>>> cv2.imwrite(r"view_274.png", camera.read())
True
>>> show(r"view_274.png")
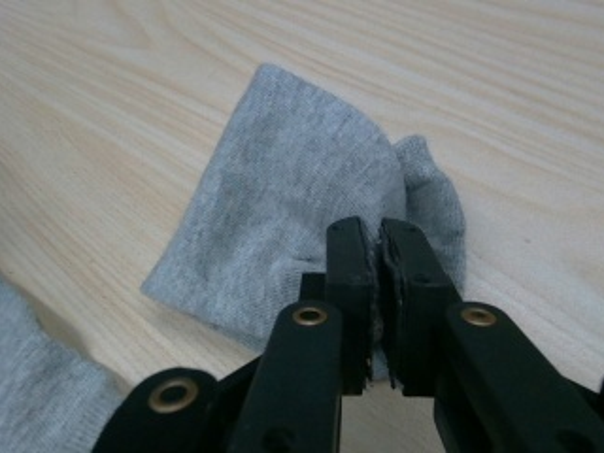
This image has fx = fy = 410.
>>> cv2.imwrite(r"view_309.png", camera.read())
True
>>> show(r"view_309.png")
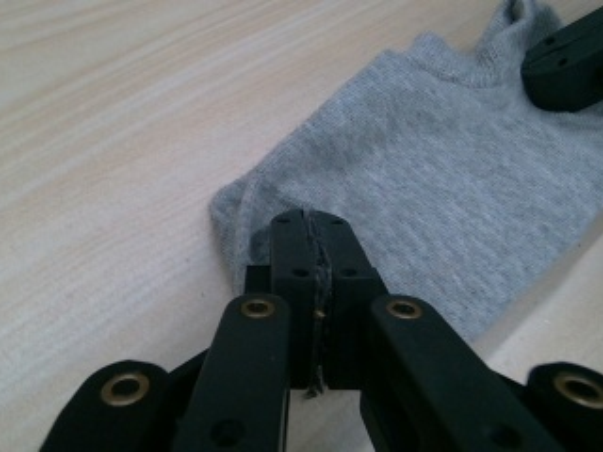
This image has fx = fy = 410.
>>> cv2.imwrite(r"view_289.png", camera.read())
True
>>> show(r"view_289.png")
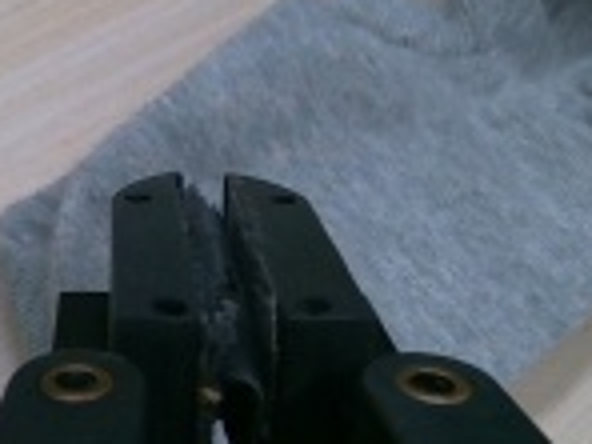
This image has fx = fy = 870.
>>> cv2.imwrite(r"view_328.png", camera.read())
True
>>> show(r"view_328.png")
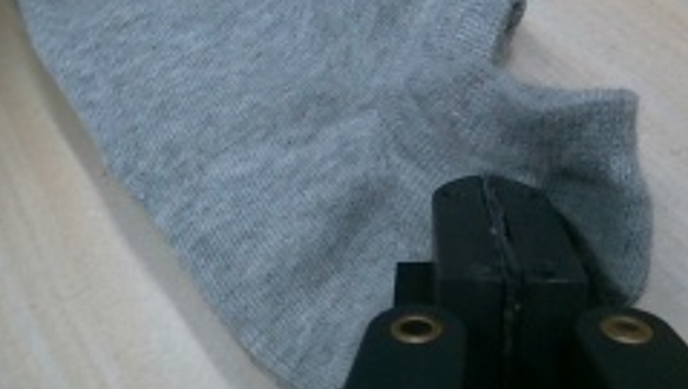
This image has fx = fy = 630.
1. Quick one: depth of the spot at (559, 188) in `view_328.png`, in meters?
Close to 0.092 m.
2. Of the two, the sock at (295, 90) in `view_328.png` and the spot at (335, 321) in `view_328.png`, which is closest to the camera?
The spot at (335, 321) in `view_328.png` is closer to the camera.
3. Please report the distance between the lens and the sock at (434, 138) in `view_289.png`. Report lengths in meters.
Approximately 0.188 m.
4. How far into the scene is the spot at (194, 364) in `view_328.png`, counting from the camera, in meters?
It's about 0.121 m away.
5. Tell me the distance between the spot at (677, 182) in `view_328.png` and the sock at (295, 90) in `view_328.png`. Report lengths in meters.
Looks like 0.081 m.
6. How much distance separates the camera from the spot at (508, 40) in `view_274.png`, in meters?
Its depth is about 0.164 m.
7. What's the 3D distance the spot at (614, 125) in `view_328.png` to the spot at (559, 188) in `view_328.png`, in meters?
Estimated: 0.014 m.
